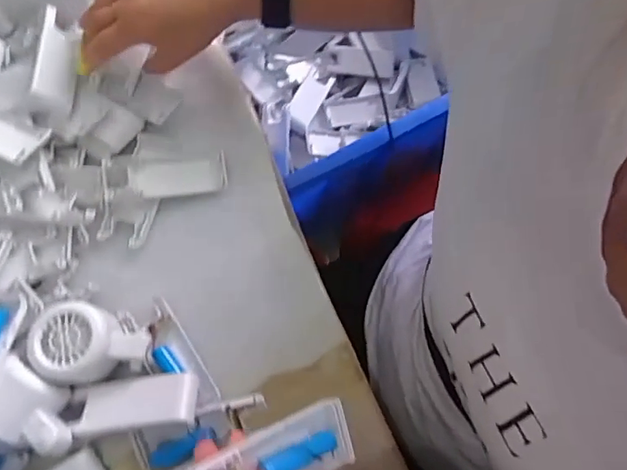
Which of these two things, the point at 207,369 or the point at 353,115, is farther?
the point at 353,115

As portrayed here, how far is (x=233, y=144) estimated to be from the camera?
0.47 metres

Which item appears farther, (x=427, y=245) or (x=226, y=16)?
(x=427, y=245)

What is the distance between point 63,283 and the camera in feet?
1.39

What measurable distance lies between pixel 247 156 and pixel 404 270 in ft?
0.66

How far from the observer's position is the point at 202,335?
0.41 metres

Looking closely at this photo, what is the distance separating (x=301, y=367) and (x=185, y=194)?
0.609 feet

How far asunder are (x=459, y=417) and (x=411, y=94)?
44.2cm

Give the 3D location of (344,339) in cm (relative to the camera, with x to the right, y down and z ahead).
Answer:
(2.7, 8.9, 42.3)

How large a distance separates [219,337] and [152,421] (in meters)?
0.08

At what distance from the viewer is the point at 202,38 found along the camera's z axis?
436mm

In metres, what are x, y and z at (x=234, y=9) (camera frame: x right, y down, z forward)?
(-0.068, -0.193, 0.426)

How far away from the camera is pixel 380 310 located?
1.753ft

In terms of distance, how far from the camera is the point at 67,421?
0.38 meters

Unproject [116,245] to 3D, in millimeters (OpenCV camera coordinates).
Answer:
(-171, 9, 432)

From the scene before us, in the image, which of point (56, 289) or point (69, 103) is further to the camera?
point (69, 103)

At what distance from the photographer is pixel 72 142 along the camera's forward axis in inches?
17.99

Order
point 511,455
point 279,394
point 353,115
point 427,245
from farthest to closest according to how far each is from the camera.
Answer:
point 353,115 > point 427,245 > point 279,394 > point 511,455

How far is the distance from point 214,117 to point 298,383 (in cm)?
26.0

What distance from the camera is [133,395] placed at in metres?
0.37

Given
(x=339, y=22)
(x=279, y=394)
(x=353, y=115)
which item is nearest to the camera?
(x=279, y=394)

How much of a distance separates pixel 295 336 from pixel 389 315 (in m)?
0.13

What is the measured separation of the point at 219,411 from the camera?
371 millimetres
